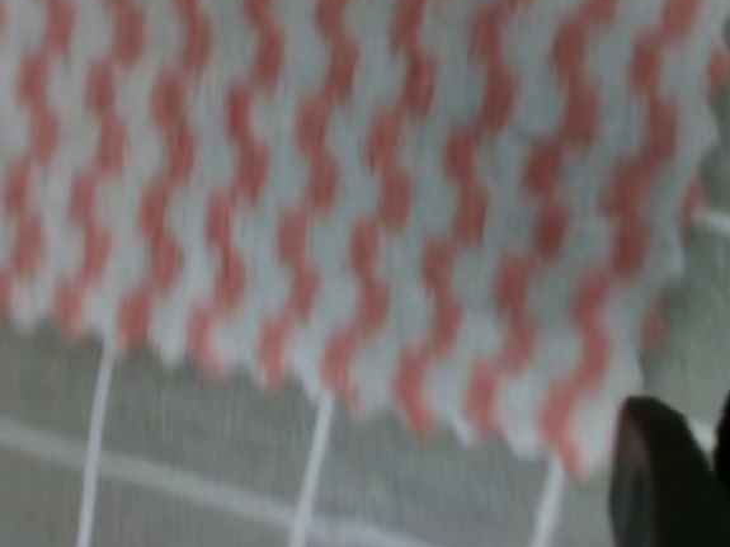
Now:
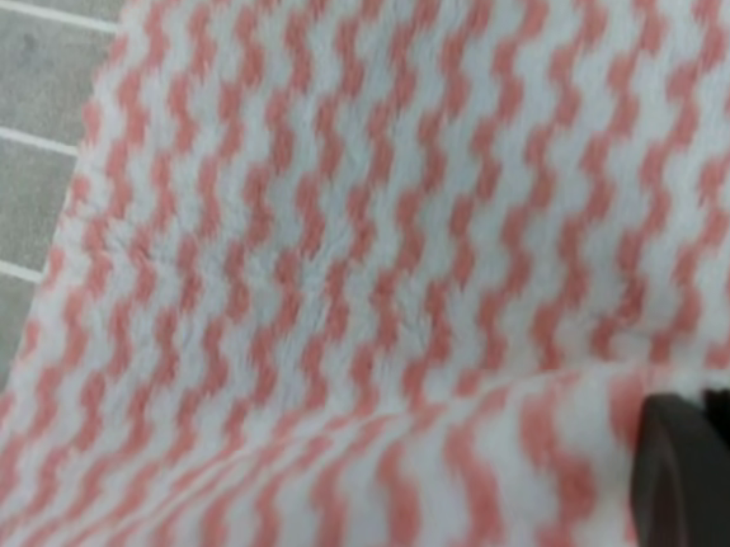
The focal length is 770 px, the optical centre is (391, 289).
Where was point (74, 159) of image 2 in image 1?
out of view
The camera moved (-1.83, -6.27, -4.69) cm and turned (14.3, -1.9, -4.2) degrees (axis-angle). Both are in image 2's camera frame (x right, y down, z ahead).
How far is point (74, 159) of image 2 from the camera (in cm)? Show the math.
Match in image 1: out of view, so can't triangulate
Depth ≈ 23.4 cm
